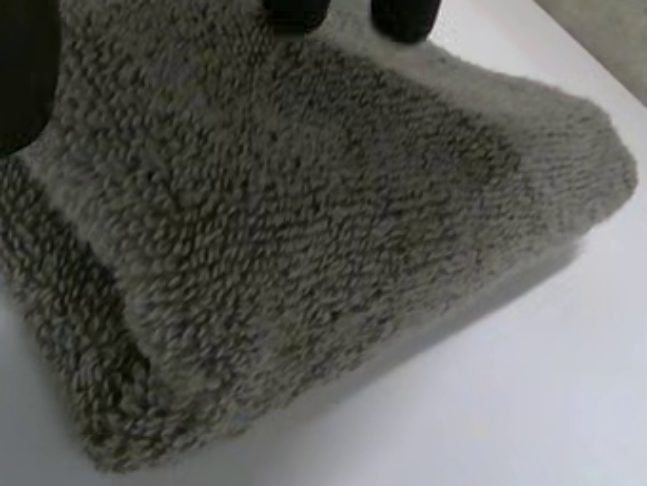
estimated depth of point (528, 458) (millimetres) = 259
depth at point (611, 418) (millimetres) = 292
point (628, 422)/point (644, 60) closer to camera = point (628, 422)
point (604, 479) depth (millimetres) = 271
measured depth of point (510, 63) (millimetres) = 468
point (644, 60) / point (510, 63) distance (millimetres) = 191
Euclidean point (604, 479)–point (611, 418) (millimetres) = 29
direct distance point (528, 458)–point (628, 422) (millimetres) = 62
